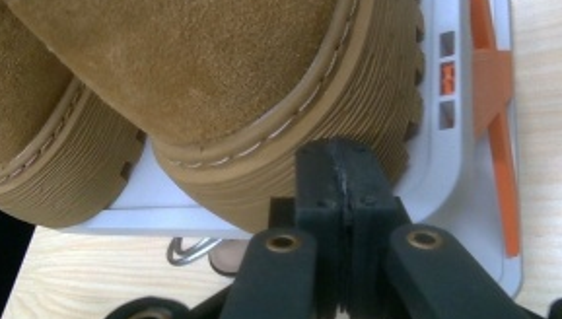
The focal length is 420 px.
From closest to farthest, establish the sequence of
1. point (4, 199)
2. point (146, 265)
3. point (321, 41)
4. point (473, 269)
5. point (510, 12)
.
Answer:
point (473, 269)
point (321, 41)
point (4, 199)
point (510, 12)
point (146, 265)

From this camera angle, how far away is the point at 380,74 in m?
0.123

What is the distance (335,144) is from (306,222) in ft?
0.137

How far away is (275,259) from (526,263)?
23.9 cm

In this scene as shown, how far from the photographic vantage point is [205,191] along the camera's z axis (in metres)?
0.141

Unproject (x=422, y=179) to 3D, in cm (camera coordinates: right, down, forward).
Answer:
(3.5, 0.5, 10.5)

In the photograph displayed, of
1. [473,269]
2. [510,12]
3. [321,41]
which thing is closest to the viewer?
[473,269]

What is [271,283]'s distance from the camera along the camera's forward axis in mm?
64

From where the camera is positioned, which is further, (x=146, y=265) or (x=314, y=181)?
(x=146, y=265)

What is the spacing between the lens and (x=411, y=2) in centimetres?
13.5

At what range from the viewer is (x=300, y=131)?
4.89 inches

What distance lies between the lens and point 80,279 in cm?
50.1

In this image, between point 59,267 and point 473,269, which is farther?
point 59,267

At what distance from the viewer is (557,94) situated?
0.891ft

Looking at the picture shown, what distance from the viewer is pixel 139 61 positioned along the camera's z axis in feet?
0.374

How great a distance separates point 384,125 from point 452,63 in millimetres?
29

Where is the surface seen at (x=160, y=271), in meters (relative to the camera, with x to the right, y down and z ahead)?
(-0.120, 0.112, 0.430)

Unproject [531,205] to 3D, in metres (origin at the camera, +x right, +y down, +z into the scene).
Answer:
(0.156, 0.028, 0.259)

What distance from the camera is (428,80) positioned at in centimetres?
13.3

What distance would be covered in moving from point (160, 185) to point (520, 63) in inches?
10.18

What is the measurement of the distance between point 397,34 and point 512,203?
0.492ft

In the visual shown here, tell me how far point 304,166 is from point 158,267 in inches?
14.94
